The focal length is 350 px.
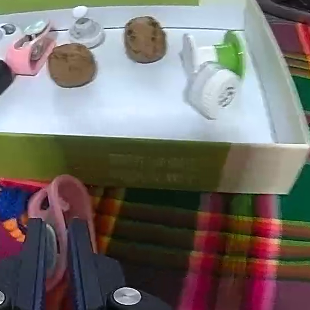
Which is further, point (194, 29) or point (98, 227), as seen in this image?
point (194, 29)

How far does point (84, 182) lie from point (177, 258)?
5.7cm

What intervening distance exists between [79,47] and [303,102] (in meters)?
0.145

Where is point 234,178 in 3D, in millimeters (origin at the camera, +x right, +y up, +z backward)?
(36, -10, -155)

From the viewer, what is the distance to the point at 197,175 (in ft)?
0.506

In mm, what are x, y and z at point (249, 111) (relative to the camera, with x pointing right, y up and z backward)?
(56, 24, -198)

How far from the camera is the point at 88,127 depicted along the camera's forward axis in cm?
19.1

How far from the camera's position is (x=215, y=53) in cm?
19.3

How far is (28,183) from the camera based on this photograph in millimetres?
166

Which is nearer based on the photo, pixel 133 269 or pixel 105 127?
pixel 133 269

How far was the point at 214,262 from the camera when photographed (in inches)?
5.64

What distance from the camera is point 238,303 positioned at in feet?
0.435

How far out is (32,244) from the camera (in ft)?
0.334

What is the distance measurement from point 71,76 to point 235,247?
13.4 centimetres

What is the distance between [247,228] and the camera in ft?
0.502

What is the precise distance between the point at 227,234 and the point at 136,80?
0.371ft
